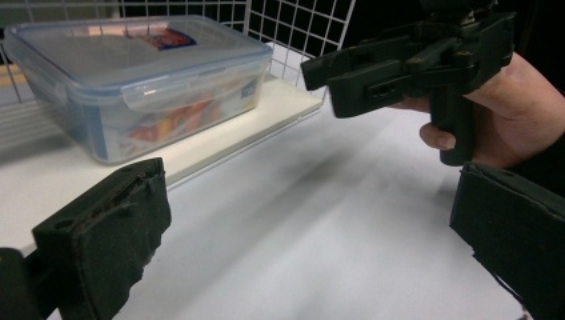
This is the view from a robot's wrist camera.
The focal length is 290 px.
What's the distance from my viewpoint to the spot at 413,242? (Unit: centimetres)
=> 24.4 cm
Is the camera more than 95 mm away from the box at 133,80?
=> yes
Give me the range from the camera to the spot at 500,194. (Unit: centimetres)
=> 7.4 cm
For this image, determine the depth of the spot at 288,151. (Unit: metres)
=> 0.310 m
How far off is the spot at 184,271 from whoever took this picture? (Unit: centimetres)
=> 18.4 cm
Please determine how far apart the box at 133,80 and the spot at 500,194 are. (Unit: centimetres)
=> 20.7 cm
